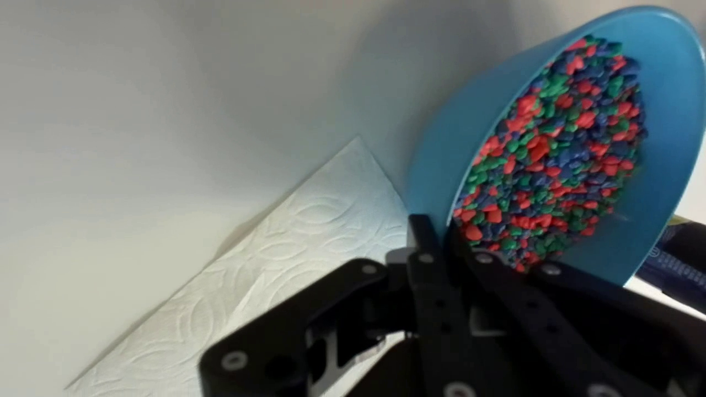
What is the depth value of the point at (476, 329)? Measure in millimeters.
113 millimeters
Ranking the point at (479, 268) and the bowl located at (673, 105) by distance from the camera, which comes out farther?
The bowl located at (673, 105)
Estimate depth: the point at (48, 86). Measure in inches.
5.5 inches
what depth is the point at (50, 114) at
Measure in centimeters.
14.3 centimeters
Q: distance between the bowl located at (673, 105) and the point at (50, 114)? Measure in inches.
10.2 inches
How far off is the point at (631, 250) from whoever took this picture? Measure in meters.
0.212 meters
